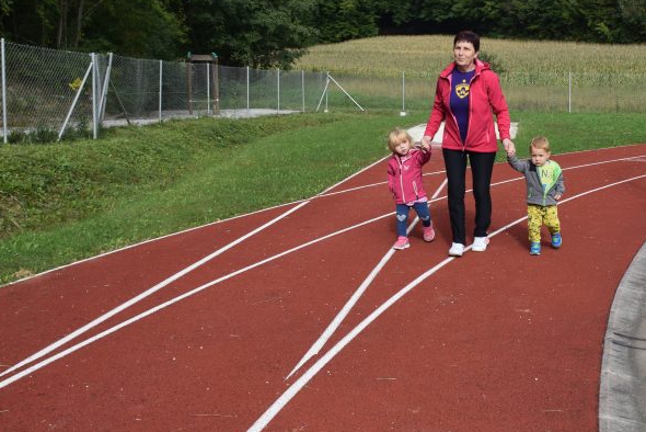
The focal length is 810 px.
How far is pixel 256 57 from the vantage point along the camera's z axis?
46385 millimetres

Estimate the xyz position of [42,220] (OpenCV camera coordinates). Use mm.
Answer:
(-3944, 54, 11892)

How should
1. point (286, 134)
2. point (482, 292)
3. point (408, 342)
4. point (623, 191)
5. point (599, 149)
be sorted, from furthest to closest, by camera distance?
point (286, 134)
point (599, 149)
point (623, 191)
point (482, 292)
point (408, 342)

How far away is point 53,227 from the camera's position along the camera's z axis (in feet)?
38.2

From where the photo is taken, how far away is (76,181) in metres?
13.9

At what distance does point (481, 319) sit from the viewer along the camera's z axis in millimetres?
6494

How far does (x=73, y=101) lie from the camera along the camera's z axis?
17.6 m

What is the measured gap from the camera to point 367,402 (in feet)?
16.5

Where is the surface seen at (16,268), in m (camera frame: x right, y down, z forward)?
(-3.27, 0.55, 9.11)

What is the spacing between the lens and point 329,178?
14666 mm

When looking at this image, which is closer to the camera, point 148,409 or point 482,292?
point 148,409

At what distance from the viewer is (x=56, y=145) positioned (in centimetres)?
1560

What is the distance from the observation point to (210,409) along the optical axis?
5.10 m

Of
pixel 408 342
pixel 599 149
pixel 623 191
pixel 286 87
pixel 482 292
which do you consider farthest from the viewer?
pixel 286 87

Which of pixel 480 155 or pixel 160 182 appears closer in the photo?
pixel 480 155

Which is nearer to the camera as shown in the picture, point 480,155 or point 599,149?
point 480,155

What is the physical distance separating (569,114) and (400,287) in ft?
77.0

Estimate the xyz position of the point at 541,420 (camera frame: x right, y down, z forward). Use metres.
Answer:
(1.27, 1.19, 4.65)

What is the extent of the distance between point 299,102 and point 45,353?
29.5 metres

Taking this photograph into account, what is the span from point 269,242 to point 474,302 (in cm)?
335

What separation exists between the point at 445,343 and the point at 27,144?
11.6m

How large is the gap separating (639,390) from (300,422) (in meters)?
2.15

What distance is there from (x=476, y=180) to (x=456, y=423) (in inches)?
162
